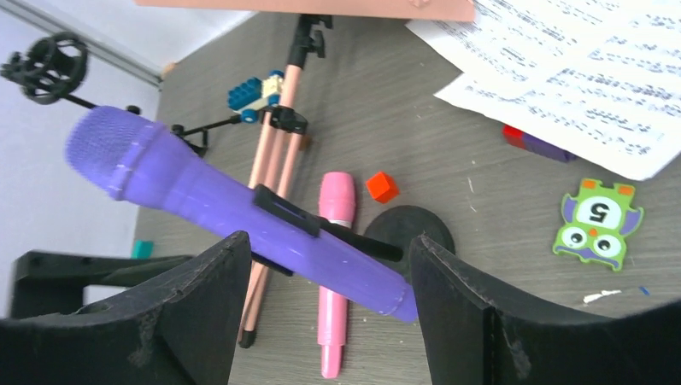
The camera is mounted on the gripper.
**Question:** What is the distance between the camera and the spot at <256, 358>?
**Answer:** It's roughly 49.8 cm from the lens.

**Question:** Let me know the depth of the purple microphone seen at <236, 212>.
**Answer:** It's about 20.8 cm away.

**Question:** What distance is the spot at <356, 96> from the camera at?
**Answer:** Looks like 51.5 cm.

